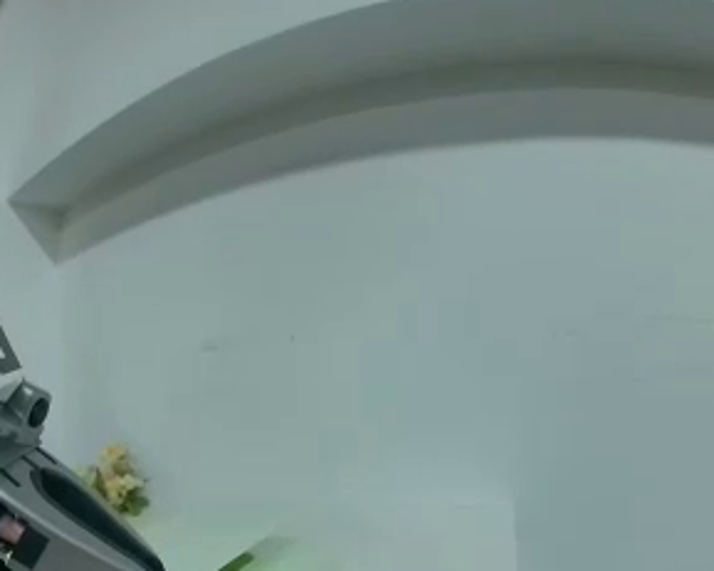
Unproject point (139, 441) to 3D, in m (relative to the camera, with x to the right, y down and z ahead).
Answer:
(-0.486, 0.298, 0.737)

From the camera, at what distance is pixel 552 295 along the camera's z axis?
1.626 ft

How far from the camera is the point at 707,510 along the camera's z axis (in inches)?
13.03

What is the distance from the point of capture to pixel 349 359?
587mm

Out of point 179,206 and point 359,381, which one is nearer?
point 359,381

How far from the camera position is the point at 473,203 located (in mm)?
566

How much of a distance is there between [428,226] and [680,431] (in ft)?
1.60

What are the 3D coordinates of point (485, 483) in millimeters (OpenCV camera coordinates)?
(185, 283, 470)

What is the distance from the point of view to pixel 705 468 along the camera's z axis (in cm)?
35.2

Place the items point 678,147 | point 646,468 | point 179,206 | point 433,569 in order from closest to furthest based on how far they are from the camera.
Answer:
point 433,569 → point 646,468 → point 678,147 → point 179,206

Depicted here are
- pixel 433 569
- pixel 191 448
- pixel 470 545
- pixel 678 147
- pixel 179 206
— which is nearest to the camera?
pixel 433 569

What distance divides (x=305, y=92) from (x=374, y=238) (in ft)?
1.03

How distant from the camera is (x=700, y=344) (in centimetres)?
40.0

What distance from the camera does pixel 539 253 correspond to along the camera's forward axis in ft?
1.69

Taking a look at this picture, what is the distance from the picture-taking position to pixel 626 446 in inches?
16.04

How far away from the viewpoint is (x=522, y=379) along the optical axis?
48.5 cm

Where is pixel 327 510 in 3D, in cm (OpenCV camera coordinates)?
(-6.0, 34.4, 52.1)

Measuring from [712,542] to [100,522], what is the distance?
29.52 inches

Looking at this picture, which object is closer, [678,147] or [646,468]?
[646,468]

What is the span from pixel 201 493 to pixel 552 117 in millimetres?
906

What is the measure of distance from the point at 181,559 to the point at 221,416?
29.4 centimetres

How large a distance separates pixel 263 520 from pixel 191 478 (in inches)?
9.88

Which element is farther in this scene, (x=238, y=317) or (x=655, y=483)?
(x=238, y=317)
